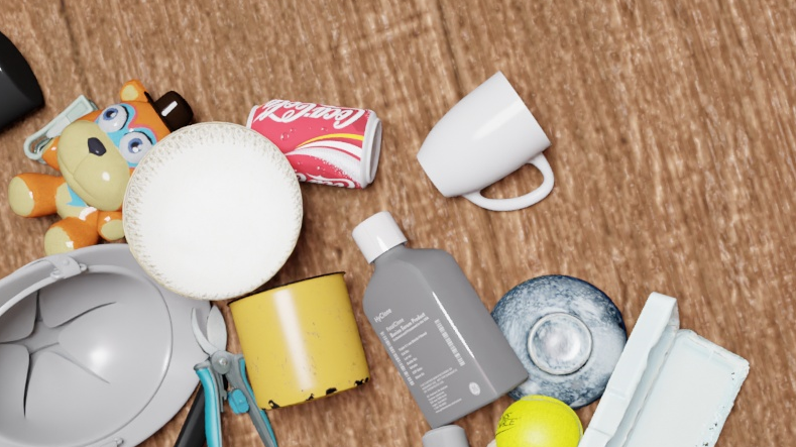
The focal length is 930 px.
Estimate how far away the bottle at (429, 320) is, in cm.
74.3
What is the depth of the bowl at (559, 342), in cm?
73.5
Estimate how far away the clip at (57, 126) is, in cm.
83.4
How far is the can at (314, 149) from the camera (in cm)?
77.0
